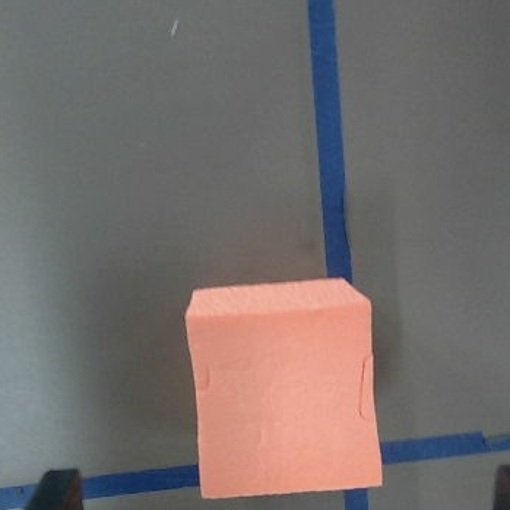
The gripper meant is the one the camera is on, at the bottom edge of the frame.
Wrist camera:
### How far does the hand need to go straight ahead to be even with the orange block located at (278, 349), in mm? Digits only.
71

